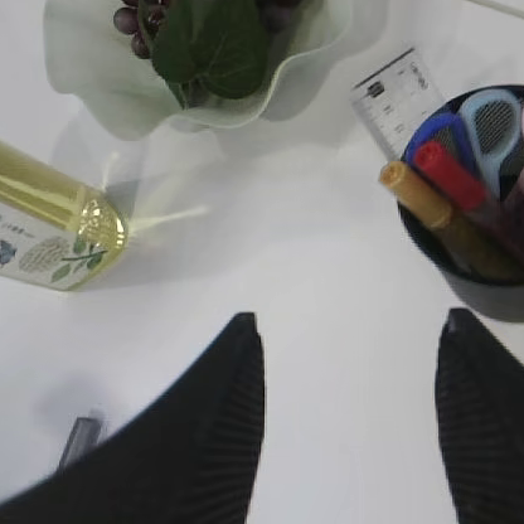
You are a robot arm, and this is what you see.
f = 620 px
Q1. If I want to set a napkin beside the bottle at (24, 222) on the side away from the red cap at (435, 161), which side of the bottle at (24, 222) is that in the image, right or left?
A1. Left

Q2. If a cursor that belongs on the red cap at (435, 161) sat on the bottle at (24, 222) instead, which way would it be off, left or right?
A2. Left

